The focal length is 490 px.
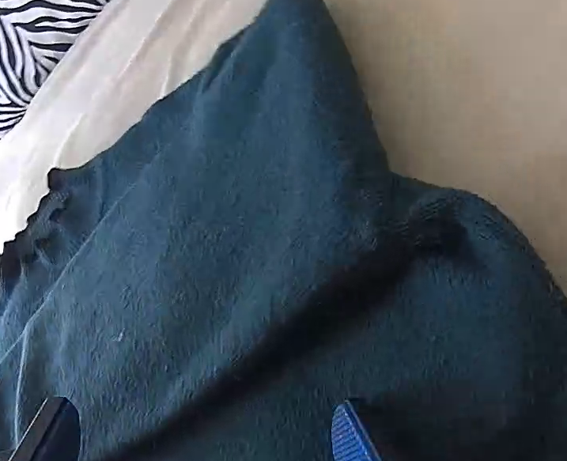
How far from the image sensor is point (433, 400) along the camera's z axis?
11.4cm

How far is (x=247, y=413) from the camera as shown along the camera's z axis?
0.154m

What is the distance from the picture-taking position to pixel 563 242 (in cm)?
12.1

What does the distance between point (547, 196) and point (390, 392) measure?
0.073 metres

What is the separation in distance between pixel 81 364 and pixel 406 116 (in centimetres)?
19.7

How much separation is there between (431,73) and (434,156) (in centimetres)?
3.8

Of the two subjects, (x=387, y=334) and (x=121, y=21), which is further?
(x=121, y=21)

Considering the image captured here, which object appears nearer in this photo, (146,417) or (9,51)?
(146,417)

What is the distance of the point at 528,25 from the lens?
153mm

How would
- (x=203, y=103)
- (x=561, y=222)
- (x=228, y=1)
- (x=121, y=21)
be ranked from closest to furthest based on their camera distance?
(x=561, y=222)
(x=203, y=103)
(x=228, y=1)
(x=121, y=21)

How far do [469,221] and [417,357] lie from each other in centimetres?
3.9

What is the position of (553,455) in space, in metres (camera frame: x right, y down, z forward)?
(0.065, 0.049, 0.093)

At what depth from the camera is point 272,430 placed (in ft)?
0.478

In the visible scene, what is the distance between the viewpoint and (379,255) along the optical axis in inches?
5.41

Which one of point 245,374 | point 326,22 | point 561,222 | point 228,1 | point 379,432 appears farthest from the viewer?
point 228,1

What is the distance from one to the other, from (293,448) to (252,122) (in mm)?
134

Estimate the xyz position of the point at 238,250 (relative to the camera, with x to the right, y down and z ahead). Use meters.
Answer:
(-0.017, 0.007, 0.180)

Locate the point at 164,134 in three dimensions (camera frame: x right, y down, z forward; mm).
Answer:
(-68, -58, 278)

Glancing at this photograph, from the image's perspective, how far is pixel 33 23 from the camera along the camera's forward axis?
64.5 centimetres

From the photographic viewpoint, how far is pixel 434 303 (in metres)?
0.127

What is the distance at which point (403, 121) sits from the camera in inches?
6.96

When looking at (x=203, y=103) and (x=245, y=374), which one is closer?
(x=245, y=374)

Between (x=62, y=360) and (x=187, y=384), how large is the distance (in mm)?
123
